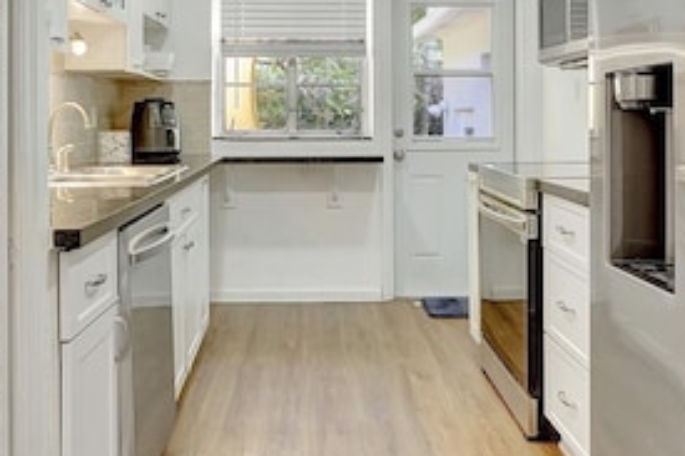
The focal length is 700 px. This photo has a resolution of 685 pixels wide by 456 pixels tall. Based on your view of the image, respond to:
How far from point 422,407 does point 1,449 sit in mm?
1878

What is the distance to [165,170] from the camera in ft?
10.1

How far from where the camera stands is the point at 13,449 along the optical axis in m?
1.30

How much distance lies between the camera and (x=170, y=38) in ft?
13.5

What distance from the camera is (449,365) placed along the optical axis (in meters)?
3.34

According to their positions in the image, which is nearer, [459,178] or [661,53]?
[661,53]

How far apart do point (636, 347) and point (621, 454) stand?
194 millimetres

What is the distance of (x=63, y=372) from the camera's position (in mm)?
1519

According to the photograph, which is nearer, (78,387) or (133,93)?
(78,387)

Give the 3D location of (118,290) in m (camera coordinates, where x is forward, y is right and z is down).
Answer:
(1.83, -0.58, 0.15)

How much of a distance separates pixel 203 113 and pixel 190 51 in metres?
0.39

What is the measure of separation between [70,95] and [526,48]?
2644mm

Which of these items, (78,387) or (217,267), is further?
(217,267)

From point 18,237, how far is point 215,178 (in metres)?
3.01

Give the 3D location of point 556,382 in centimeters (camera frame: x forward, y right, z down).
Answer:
(247, 71, 49)

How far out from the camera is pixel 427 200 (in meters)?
4.45

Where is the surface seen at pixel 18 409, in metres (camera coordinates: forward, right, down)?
(1.29, -0.58, 0.31)

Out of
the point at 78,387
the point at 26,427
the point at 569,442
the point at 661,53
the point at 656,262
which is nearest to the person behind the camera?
the point at 661,53

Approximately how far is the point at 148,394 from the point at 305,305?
2.24 meters

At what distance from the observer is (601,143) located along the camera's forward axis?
1140 mm

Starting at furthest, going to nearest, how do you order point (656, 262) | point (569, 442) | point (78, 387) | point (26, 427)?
point (569, 442)
point (78, 387)
point (26, 427)
point (656, 262)

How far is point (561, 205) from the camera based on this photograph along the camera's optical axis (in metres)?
2.31

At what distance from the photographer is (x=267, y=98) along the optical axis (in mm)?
4246
